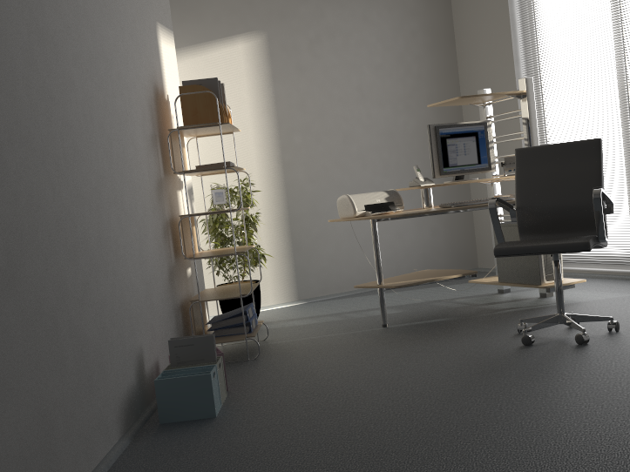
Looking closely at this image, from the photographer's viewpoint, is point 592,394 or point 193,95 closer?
point 592,394

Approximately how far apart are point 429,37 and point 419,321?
329 cm

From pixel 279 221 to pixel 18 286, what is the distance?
4.33 metres

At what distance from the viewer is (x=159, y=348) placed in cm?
394

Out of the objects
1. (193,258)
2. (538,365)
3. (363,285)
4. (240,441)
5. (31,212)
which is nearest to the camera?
(31,212)

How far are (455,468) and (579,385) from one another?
3.27ft

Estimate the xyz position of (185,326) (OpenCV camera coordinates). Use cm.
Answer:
(-77, 54, 463)

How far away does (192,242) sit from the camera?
14.7 ft

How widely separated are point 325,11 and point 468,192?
7.18 ft

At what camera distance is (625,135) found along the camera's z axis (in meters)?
5.90

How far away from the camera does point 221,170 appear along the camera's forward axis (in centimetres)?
469

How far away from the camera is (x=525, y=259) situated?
5.25 m

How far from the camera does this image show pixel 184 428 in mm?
3254

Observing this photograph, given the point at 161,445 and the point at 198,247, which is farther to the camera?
the point at 198,247

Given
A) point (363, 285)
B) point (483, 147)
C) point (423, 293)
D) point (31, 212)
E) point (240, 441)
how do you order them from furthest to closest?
point (423, 293) > point (483, 147) > point (363, 285) > point (240, 441) > point (31, 212)

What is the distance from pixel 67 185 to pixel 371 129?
445 centimetres

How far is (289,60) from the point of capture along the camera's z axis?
6.64m

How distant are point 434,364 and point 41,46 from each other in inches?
90.8

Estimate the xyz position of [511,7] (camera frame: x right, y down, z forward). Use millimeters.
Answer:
(1715, -1991, 6678)

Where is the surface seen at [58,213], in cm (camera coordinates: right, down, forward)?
(-89, -8, 271)

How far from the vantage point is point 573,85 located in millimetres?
6343

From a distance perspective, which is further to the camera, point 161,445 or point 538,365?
point 538,365

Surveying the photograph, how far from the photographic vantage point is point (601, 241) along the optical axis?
392 cm
